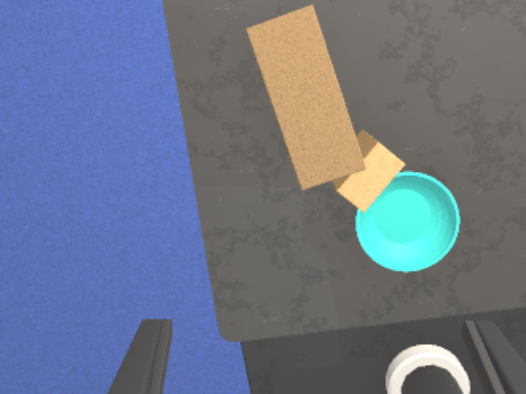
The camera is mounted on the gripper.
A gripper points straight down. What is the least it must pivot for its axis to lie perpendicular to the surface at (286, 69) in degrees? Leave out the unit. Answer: 0
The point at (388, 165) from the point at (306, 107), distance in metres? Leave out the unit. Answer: 0.109
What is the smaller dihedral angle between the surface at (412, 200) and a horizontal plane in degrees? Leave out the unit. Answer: 1
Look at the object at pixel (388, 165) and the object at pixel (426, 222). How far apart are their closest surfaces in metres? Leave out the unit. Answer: 0.010
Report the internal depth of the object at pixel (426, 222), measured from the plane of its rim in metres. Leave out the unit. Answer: 0.025
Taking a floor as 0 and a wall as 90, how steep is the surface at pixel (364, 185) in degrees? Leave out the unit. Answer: 0
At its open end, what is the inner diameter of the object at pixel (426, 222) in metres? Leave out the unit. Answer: 0.101
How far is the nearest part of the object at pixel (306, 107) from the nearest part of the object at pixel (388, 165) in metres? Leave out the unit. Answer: 0.005
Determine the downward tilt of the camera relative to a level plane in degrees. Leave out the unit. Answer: 77
